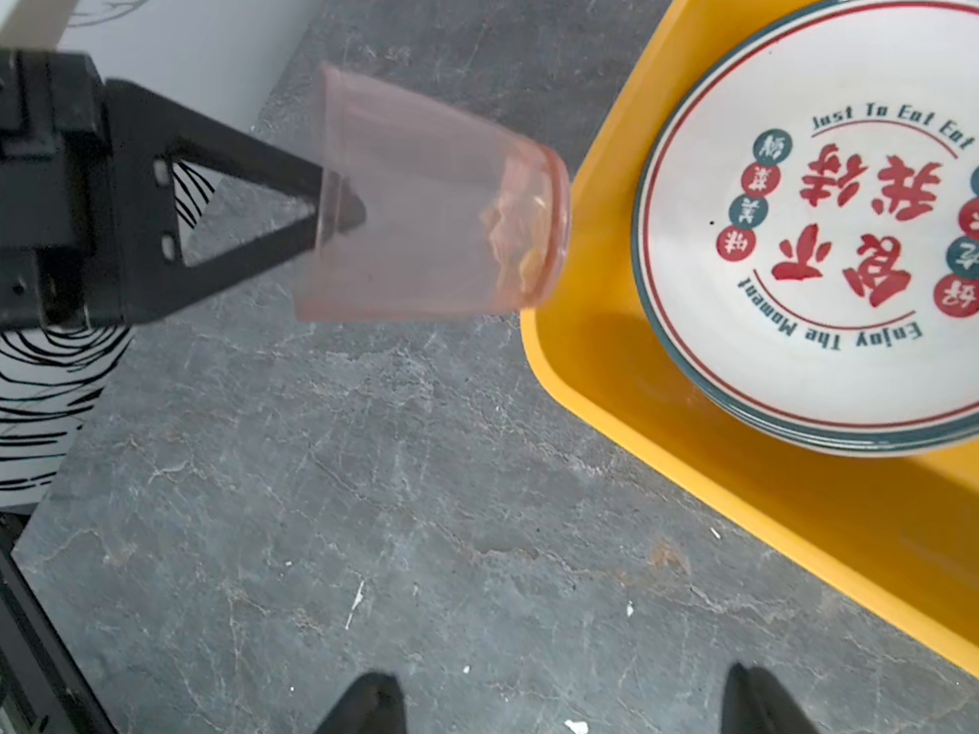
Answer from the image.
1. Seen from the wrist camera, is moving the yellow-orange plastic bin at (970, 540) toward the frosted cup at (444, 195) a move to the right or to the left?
left
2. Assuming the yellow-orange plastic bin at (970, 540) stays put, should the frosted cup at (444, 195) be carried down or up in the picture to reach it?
down
